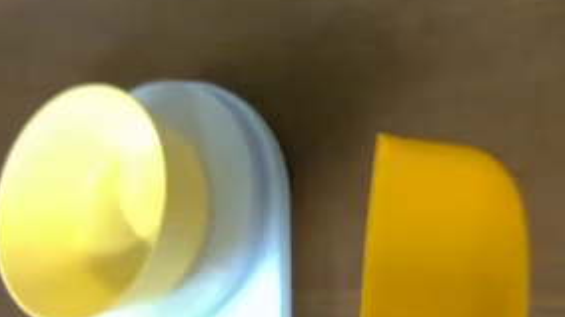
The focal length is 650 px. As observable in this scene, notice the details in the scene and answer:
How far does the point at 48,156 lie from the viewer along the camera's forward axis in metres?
0.37

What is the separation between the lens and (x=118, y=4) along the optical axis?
1.575 feet

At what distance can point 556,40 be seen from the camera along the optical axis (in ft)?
1.00

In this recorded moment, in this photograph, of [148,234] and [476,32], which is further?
[148,234]

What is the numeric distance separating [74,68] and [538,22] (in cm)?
32.6

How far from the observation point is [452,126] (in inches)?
12.80

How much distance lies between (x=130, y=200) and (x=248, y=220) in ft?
0.25

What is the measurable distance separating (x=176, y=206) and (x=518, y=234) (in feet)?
0.72

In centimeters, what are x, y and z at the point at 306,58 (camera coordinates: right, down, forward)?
(1.5, -5.8, 38.3)

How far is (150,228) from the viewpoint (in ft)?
1.18

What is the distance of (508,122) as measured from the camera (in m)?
0.31

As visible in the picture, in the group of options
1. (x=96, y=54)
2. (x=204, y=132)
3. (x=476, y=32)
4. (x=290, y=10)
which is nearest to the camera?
(x=476, y=32)

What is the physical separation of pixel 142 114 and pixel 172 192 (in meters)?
0.04

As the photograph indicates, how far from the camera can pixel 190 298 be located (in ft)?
1.12

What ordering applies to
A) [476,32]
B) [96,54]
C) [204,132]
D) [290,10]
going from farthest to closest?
[96,54]
[290,10]
[204,132]
[476,32]

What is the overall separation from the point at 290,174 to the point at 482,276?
0.27 meters

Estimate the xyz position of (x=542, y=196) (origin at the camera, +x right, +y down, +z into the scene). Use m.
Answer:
(0.123, 0.018, 0.292)

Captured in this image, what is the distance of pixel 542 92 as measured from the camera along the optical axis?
30.4 centimetres

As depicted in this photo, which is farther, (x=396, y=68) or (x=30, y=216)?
(x=30, y=216)

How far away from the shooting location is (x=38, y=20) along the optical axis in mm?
524

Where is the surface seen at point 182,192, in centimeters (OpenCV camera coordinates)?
(-4.6, 1.6, 31.8)

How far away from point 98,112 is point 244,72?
0.305ft

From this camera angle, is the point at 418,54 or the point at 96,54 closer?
the point at 418,54
